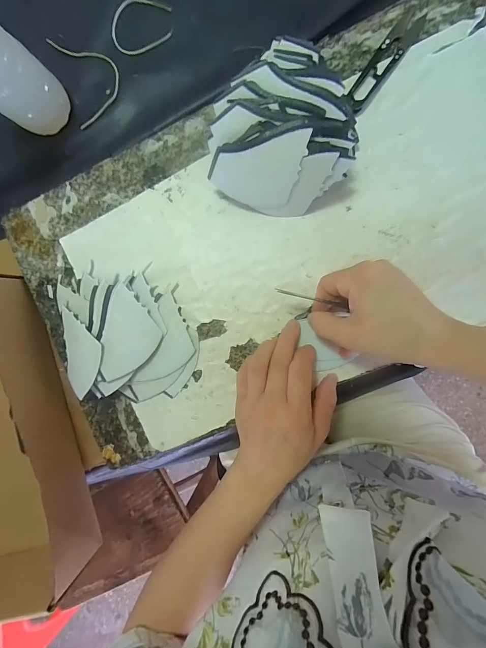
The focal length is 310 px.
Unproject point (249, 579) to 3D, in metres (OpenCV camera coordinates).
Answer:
(0.005, 0.181, 0.219)

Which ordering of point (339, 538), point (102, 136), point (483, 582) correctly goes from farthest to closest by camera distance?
point (102, 136) → point (339, 538) → point (483, 582)

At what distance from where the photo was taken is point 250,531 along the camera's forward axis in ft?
0.934

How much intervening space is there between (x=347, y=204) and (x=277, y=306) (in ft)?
0.380

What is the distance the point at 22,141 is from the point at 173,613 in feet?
1.684

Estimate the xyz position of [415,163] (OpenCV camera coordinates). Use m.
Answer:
(0.158, -0.147, 0.284)

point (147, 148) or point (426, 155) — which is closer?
point (426, 155)

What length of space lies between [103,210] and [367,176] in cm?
26.6

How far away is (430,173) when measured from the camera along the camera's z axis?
11.09 inches

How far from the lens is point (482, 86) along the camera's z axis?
273mm

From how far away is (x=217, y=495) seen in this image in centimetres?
30.0

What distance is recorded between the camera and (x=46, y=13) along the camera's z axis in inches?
13.59

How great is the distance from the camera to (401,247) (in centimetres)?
29.0

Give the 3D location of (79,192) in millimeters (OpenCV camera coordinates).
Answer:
(-173, -139, 325)

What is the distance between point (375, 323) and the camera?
0.225 meters

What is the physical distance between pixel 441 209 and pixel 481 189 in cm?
3.7

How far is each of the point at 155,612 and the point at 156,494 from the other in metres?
0.342

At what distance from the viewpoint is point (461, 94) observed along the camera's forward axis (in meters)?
0.275

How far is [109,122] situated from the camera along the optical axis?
0.337 m

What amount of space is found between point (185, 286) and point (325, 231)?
5.84 inches

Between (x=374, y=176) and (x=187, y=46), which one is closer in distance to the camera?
(x=374, y=176)

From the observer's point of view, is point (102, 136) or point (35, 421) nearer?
point (35, 421)

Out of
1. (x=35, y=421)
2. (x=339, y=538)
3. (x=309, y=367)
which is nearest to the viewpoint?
(x=339, y=538)
